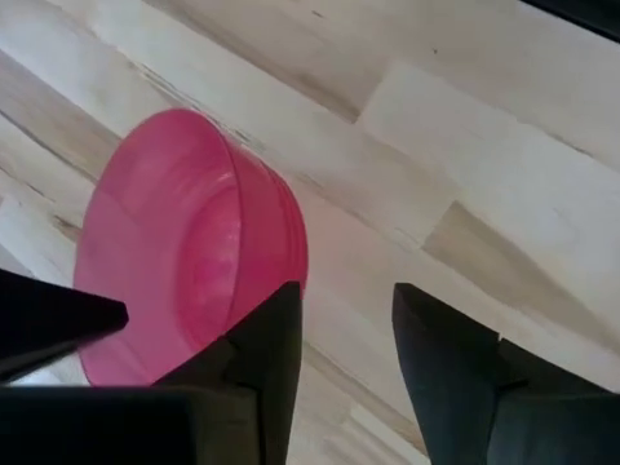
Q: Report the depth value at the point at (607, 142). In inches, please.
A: It's roughly 8.1in from the lens.
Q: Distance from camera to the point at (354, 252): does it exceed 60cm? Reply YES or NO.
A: NO
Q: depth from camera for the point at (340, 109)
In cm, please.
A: Its depth is about 25.1cm.
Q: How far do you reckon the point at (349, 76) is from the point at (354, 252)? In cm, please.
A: Straight line: 10.4cm.
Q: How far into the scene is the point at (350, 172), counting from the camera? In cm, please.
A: Maybe 24.8cm.
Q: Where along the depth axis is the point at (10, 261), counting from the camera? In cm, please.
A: It's 34.2cm away.
